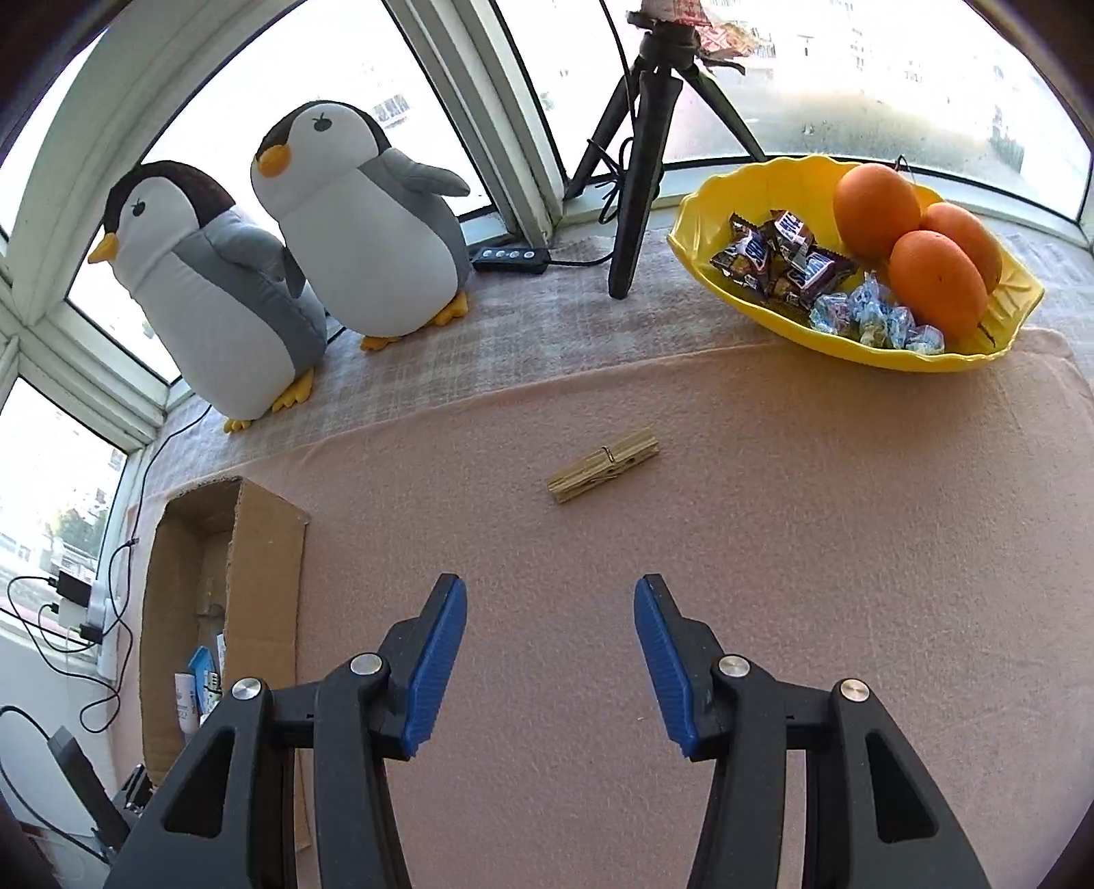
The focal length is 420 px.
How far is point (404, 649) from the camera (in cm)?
8.1
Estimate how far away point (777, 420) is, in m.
0.20
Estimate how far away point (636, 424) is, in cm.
22.5
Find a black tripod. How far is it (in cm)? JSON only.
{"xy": [643, 137], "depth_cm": 18.4}
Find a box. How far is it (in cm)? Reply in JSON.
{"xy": [267, 567], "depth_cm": 22.2}
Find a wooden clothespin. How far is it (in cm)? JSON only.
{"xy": [603, 473], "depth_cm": 21.0}
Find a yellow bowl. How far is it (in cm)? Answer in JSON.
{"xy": [711, 226], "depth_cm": 23.1}
